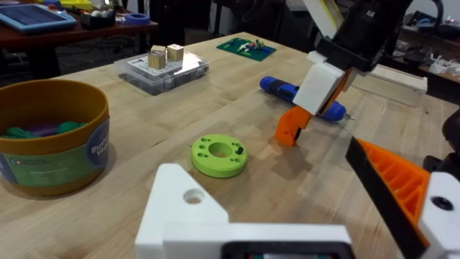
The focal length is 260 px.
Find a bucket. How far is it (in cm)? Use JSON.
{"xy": [50, 144], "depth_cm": 27.3}
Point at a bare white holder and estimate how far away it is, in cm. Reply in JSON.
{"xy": [183, 209], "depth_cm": 10.1}
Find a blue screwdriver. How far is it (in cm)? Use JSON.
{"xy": [279, 88], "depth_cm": 60.4}
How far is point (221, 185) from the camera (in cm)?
37.8
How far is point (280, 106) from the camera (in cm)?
59.3
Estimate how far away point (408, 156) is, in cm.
49.7
